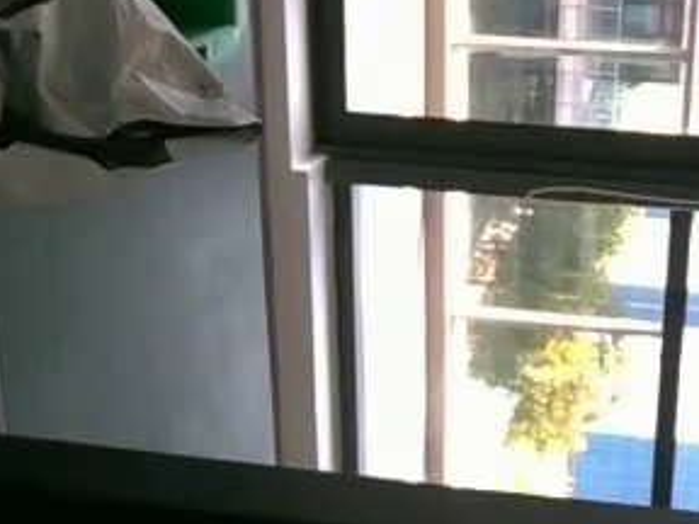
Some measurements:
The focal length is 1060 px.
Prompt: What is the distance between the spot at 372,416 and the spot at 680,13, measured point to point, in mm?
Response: Approx. 1590 mm

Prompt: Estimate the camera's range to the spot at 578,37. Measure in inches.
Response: Approx. 106.3 in

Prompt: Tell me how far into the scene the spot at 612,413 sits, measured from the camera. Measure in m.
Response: Approx. 3.131 m

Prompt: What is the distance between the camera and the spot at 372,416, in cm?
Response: Approx. 340.6 cm

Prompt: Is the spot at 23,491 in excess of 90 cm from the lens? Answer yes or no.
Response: No

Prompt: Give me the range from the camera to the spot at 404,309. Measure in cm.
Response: Approx. 324.9 cm

